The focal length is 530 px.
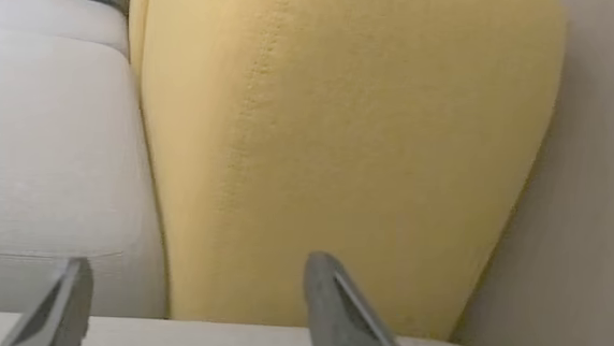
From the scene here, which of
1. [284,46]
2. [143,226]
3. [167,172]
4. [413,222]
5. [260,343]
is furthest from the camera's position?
[167,172]

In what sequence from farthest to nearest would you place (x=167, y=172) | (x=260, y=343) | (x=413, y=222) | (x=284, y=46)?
(x=167, y=172) > (x=413, y=222) > (x=284, y=46) > (x=260, y=343)

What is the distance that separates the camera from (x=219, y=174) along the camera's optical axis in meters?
0.478

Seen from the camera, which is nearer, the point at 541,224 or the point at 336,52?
the point at 336,52

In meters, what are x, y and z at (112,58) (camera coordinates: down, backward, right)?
(-0.295, -1.310, -0.492)

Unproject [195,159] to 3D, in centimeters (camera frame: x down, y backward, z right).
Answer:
(-1.4, -51.8, -10.9)

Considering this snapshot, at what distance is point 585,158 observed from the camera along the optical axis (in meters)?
0.532

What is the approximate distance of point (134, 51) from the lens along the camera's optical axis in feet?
4.989

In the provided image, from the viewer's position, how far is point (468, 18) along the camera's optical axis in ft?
1.520

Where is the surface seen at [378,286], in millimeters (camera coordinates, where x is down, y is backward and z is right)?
(112, -537, 68)

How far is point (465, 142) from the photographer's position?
495 millimetres

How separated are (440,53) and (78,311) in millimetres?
414

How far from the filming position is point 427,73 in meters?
0.463

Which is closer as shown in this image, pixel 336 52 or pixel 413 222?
pixel 336 52

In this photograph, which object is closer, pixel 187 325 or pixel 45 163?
pixel 187 325

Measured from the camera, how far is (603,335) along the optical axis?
1.599 ft

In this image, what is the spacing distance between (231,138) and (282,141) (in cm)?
4.6

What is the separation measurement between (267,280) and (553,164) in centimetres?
29.2

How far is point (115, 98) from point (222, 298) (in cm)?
61.3

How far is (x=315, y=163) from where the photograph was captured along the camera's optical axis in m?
0.465

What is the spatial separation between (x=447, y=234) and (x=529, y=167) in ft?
0.311

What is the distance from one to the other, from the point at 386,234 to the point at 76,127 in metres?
0.497

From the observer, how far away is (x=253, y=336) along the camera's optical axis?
403 millimetres
